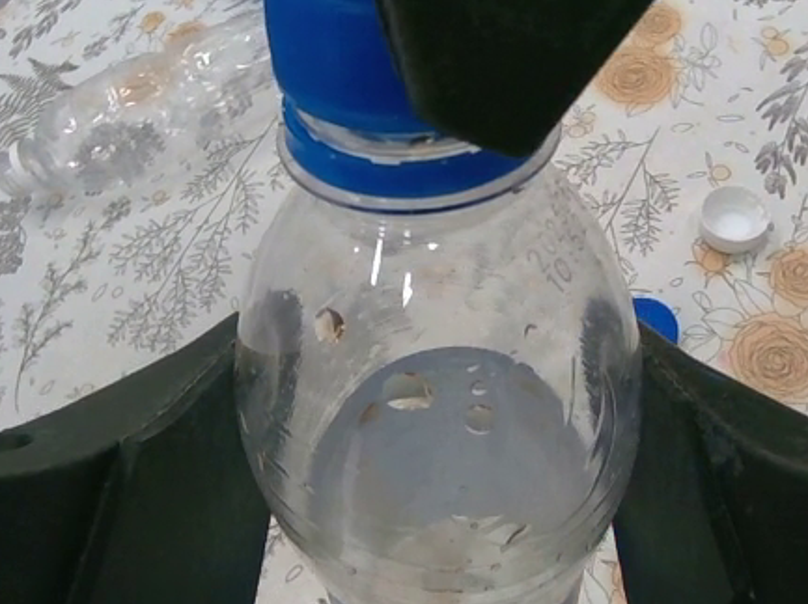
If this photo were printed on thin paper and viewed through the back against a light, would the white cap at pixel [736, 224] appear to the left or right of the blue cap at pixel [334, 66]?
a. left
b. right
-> a
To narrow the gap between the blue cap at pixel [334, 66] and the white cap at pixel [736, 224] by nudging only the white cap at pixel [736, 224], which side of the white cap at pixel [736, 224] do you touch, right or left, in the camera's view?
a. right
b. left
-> a
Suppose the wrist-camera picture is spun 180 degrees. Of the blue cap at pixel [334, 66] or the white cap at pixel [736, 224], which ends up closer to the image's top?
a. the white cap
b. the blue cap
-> a
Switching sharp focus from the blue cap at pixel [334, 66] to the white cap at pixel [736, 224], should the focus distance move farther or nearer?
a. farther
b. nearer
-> a
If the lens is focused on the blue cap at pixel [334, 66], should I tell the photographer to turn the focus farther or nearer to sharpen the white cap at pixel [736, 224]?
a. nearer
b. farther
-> b
